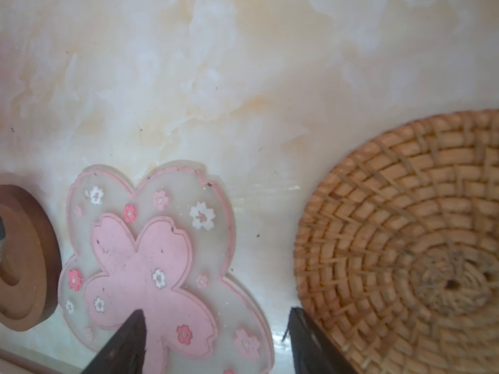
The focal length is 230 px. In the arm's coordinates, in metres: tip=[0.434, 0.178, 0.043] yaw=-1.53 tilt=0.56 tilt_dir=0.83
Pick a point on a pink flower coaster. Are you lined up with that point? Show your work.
Pink flower coaster: pixel (152, 235)
Where the gripper would land: (234, 292)
Error right in the image ≈ -0.051 m
Error up in the image ≈ 0.022 m
Image right, in the arm's axes = (cos(yaw), sin(yaw)) = (cos(-1.53), sin(-1.53)) = (0.041, -0.999)
Image up, in the arm's axes = (-sin(yaw), cos(yaw)) = (0.999, 0.041)
Move = error right * image right + error up * image up = -0.051 * (0.041, -0.999) + 0.022 * (0.999, 0.041) = (0.020, 0.052) m
Target = tip + move = (0.434, 0.178) + (0.020, 0.052) = (0.454, 0.230) m
Distance to move = sqrt(0.020^2 + 0.052^2) = 0.056 m
Lined up (within 0.02 m)? 0.056 >= 0.02, so no
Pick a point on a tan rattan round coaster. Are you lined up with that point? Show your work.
Tan rattan round coaster: pixel (420, 245)
Where the gripper would land: (234, 292)
Error right in the image ≈ 0.070 m
Error up in the image ≈ 0.032 m
Image right, in the arm's axes = (cos(yaw), sin(yaw)) = (cos(-1.53), sin(-1.53)) = (0.041, -0.999)
Image up, in the arm's axes = (-sin(yaw), cos(yaw)) = (0.999, 0.041)
Move = error right * image right + error up * image up = 0.070 * (0.041, -0.999) + 0.032 * (0.999, 0.041) = (0.035, -0.069) m
Target = tip + move = (0.434, 0.178) + (0.035, -0.069) = (0.469, 0.109) m
Distance to move = sqrt(0.035^2 + (-0.069)^2) = 0.077 m
Lined up (within 0.02 m)? 0.077 >= 0.02, so no
